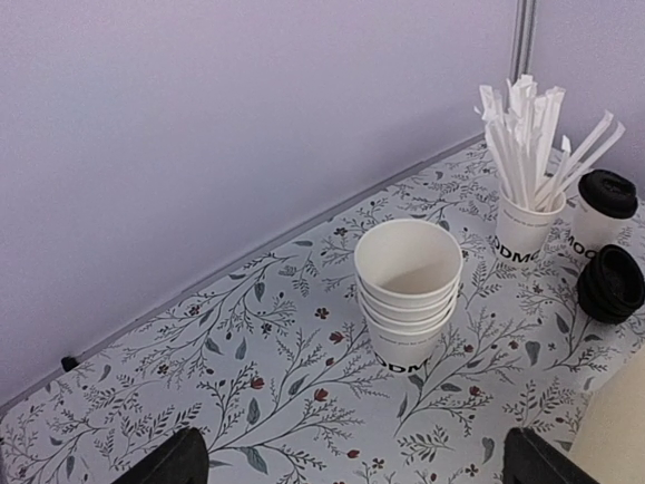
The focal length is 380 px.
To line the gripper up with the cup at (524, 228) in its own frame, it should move 20.5 centimeters to the right and 6.0 centimeters down.
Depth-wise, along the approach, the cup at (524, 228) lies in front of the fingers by 34.2 centimeters.
